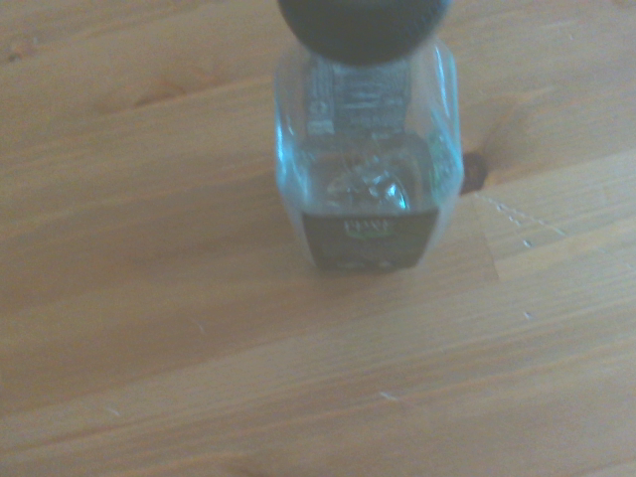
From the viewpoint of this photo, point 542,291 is 29.6cm away.
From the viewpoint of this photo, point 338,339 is 29.8cm away.
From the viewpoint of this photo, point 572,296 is 29.5cm away.
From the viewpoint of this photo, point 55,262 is 31.7cm away.
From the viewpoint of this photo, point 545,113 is 31.6cm away.
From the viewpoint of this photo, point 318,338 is 29.9cm away.
